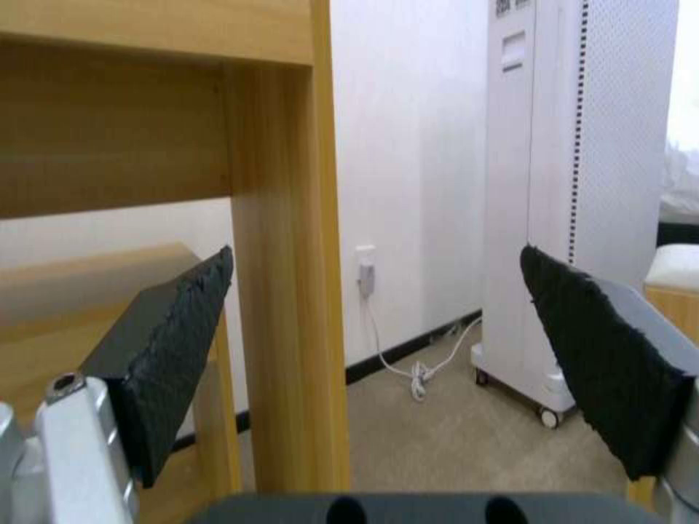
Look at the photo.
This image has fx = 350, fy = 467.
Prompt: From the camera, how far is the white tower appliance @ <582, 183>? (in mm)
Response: I'd say 940 mm.

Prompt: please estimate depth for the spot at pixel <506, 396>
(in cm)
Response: The camera is 122 cm from the spot at pixel <506, 396>.

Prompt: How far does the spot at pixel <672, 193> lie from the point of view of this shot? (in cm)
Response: Depth: 172 cm.

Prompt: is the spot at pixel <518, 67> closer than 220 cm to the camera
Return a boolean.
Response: True

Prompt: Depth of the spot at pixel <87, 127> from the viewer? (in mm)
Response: 582 mm.

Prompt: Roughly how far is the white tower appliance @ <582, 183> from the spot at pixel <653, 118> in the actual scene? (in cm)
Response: Straight line: 39 cm.

